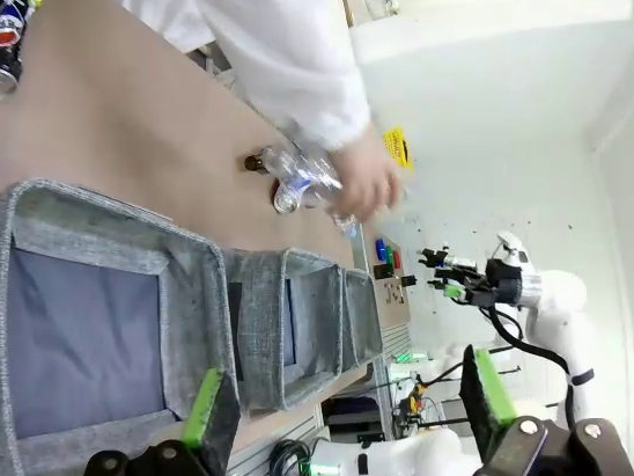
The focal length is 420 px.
From where this photo was taken, how far away is point [212, 72] (centimeters)?
Answer: 229.3 cm
From where this photo was taken, how far away is point [385, 88] (centimeters)?
Answer: 245.9 cm
From where this photo was taken, how far away is point [131, 177] (centimeters)?
Answer: 45.6 cm
From where this photo was taken, how far away is point [140, 177] (centimeters)?
Answer: 47.3 cm
From where this photo was taken, how far away is point [324, 317] (centimeters)?
Answer: 78.4 cm
From where this photo was taken, how far away is point [61, 314] (centimeters)?
Answer: 32.6 cm
